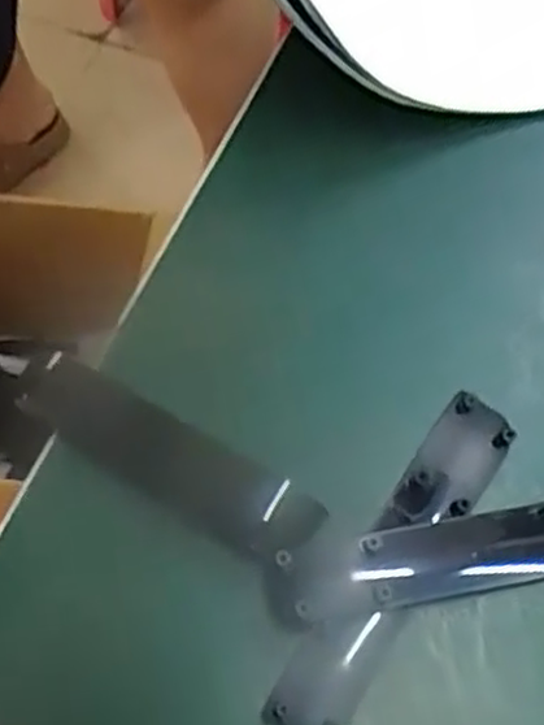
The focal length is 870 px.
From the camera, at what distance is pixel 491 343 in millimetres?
362

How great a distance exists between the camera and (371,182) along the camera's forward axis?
302 millimetres

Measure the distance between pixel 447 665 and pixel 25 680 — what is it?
0.382 ft

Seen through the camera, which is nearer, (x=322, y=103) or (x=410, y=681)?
(x=410, y=681)

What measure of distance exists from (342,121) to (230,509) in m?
0.13

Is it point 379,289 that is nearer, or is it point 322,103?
point 322,103

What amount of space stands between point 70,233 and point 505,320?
66.7 cm

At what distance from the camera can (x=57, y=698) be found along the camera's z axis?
22.5cm

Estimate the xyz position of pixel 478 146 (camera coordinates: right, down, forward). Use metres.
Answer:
(0.063, -0.065, 0.298)

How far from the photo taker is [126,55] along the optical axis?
1.40 metres

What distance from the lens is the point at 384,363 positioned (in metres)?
0.36

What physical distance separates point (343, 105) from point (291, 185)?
2.8 cm

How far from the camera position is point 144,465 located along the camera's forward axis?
0.821 ft

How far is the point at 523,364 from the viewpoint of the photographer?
1.209 ft

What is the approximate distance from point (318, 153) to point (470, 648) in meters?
0.16

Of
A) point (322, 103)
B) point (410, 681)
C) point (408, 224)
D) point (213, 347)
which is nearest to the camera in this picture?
point (410, 681)

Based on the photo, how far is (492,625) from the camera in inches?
8.97

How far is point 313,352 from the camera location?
35.5cm

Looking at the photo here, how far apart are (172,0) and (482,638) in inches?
30.39

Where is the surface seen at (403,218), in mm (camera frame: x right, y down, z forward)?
(44, -46, 316)

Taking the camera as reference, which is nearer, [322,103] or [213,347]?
[322,103]

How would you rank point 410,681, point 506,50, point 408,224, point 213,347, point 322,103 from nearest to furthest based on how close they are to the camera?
point 410,681
point 322,103
point 408,224
point 213,347
point 506,50

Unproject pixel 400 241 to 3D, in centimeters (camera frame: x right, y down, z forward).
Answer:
(4.4, -4.0, 32.3)
